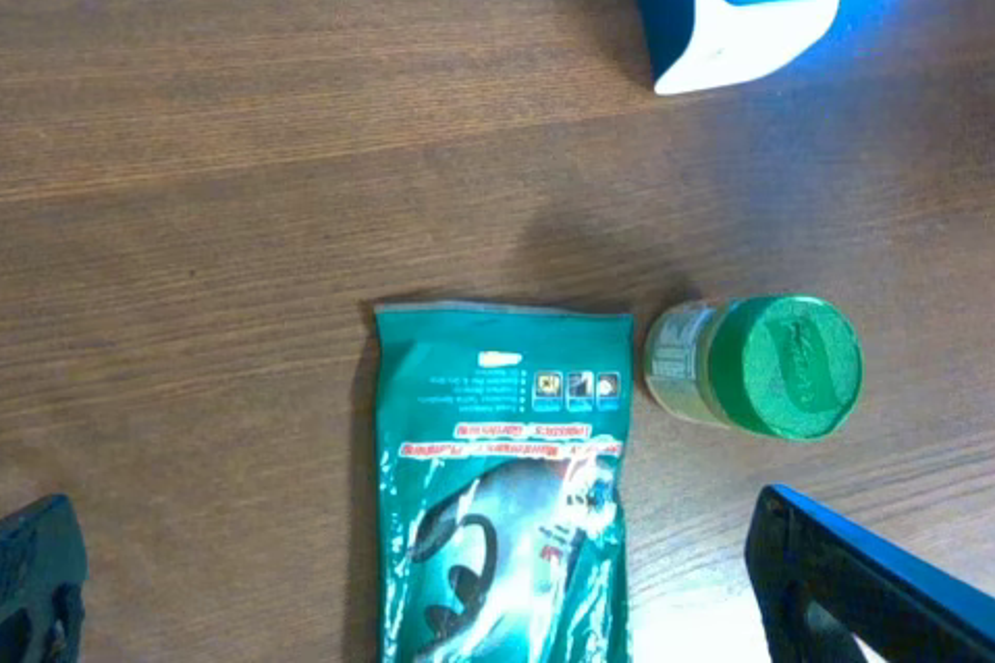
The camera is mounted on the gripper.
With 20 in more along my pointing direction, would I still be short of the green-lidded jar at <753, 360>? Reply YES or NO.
NO
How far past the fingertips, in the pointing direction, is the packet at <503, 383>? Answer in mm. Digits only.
214
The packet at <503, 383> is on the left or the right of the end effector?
right
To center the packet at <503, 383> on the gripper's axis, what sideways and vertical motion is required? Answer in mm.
right 42; down 120
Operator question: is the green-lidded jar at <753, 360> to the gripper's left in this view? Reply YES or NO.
NO
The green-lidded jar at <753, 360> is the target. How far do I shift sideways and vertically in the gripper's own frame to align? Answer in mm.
right 149; down 88
